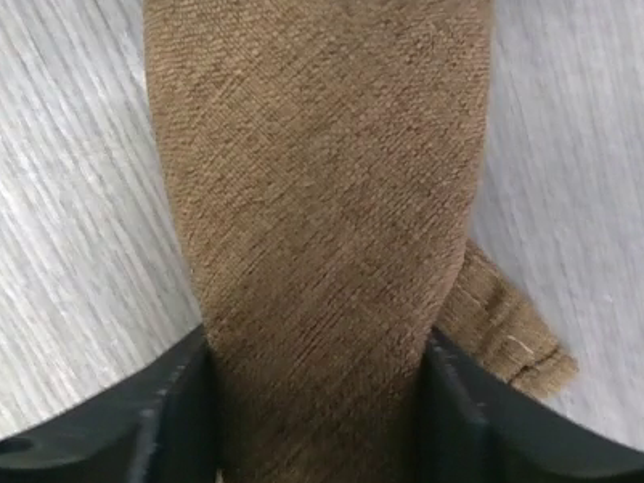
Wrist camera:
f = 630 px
Q1. The surface at (585, 275): less than 74 mm from camera? Reply YES or NO.
A1. NO

Q2. Could you tell me how far apart the surface at (381, 244) and the surface at (566, 365) really are? Measure in millimetres. Number only.
A2. 80

Q3. Of the surface at (82, 379) and the surface at (395, 458), which has the smaller depth?
A3. surface at (395, 458)

